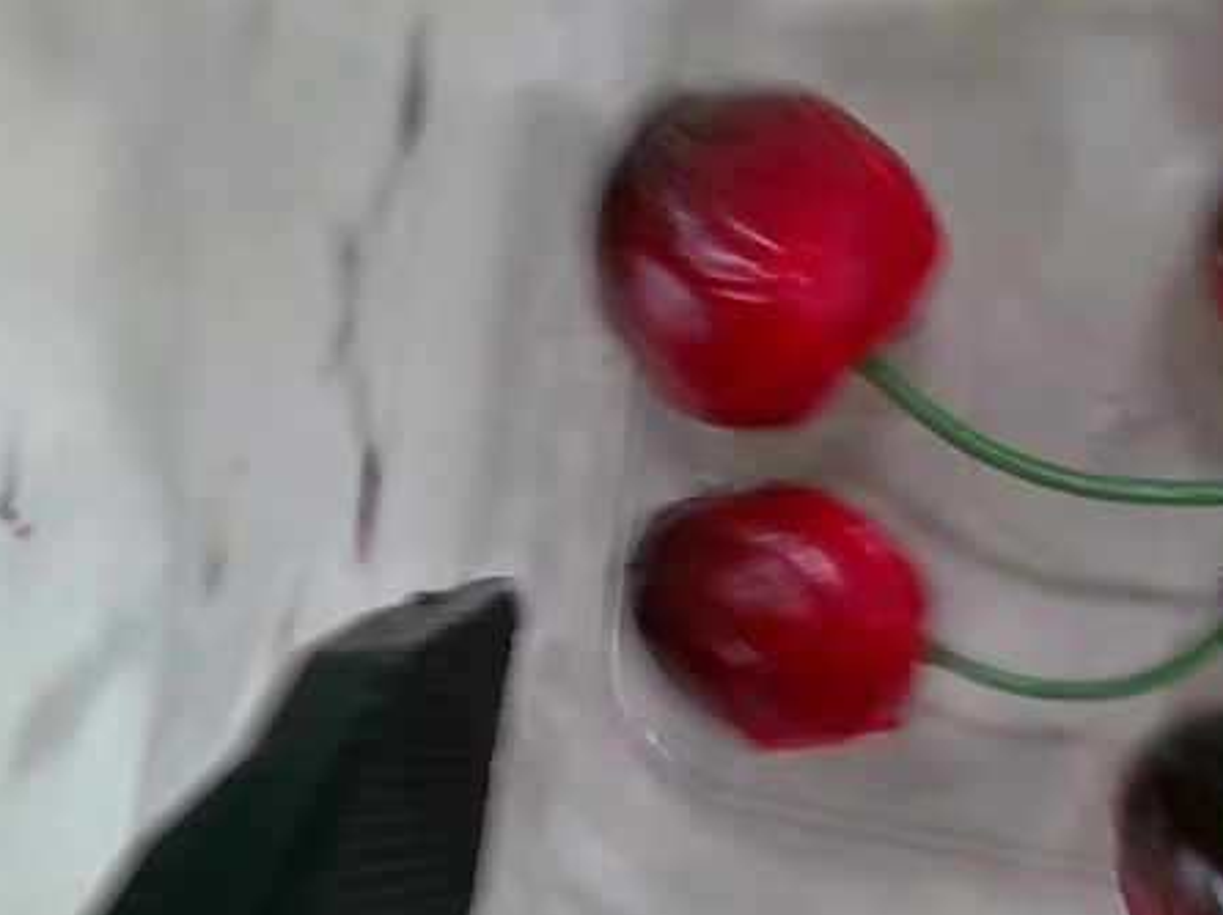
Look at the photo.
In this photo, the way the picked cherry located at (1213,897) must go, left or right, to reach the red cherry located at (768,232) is left.
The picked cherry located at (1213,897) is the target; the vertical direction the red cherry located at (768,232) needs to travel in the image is down.
